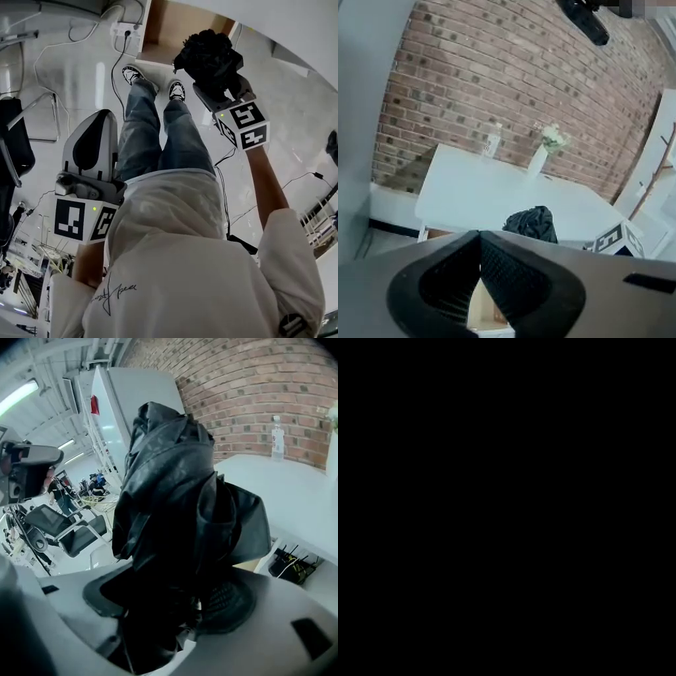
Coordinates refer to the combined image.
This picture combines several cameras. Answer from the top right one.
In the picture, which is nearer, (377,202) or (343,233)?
(343,233)

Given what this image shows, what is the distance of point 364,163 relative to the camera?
59.0 cm

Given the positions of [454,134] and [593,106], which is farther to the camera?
[593,106]

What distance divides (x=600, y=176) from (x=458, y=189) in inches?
52.06

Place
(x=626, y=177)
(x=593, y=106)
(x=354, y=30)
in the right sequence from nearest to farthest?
(x=354, y=30)
(x=593, y=106)
(x=626, y=177)

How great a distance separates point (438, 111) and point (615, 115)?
1.306 meters

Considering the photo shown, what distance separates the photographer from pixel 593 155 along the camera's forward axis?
1.258 metres

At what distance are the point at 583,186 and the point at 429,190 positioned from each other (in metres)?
1.218

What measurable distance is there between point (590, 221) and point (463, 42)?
42.78 inches

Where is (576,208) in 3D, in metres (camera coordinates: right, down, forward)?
(0.363, 0.207, 0.832)

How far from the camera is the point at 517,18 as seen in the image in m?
0.677

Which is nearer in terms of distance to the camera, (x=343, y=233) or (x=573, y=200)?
(x=343, y=233)

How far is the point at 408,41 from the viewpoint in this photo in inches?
21.99

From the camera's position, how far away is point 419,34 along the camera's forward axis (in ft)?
1.844

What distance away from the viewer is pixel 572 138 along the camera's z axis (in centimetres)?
111.9

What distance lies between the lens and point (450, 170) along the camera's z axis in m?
0.622

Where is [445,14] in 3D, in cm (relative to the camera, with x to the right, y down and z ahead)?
(-27.3, -76.8, 55.9)

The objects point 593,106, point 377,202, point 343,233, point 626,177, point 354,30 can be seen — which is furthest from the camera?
point 626,177

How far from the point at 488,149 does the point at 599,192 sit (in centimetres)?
123.1

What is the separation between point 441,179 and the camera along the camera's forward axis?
1.745 feet

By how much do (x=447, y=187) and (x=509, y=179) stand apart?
1.162ft

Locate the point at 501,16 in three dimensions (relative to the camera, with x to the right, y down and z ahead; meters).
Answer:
(0.005, -0.796, 0.648)

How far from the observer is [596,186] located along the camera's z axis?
1.437 m
